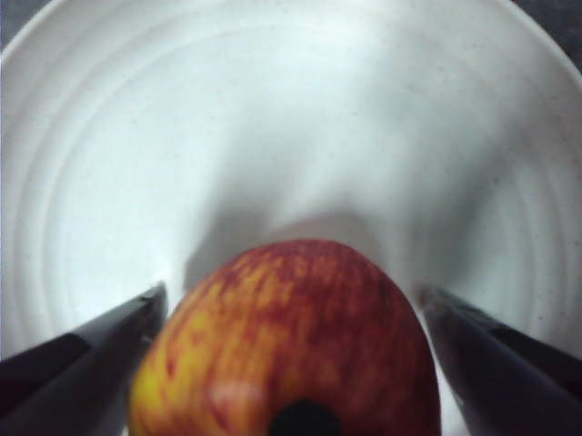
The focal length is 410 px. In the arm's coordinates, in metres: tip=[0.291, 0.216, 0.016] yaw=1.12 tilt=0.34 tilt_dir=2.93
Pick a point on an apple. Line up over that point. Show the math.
Apple: at (291, 336)
Where the gripper would land: (297, 295)
Offset right in the image ≈ 0.003 m
Offset up in the image ≈ 0.005 m, after correcting for the viewing angle (in raw pixels, the point is below the landing spot)
Image right, in the arm's axes = (cos(yaw), sin(yaw)) = (cos(1.12), sin(1.12)) = (0.436, 0.900)
Image up, in the arm's axes = (-sin(yaw), cos(yaw)) = (-0.900, 0.436)
Move = offset right * image right + offset up * image up = 0.003 * (0.436, 0.900) + 0.005 * (-0.900, 0.436) = (-0.003, 0.005) m
Goal = tip + move = (0.291, 0.216) + (-0.003, 0.005) = (0.288, 0.221) m
Distance to move = sqrt((-0.003)^2 + 0.005^2) = 0.006 m
Already lined up (within 0.02 m)? 0.006 < 0.02, so yes
